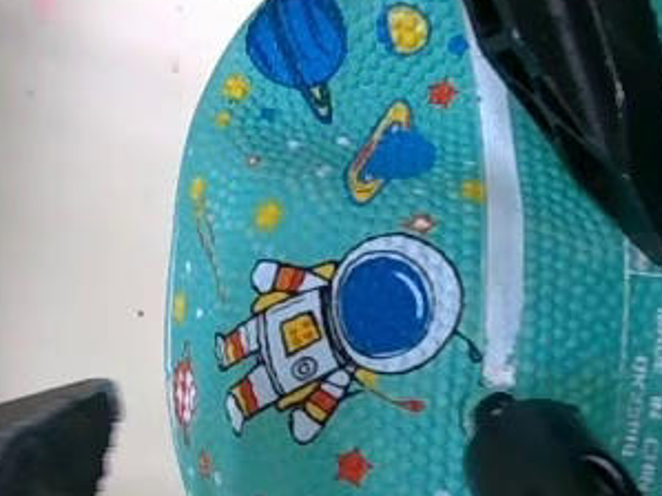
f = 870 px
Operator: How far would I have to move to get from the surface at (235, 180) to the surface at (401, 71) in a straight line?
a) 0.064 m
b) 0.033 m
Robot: b) 0.033 m
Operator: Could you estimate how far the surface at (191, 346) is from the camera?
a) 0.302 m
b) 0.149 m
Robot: b) 0.149 m
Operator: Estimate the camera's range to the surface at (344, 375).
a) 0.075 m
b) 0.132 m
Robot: b) 0.132 m
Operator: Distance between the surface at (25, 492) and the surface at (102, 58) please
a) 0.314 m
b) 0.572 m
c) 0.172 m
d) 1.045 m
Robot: c) 0.172 m
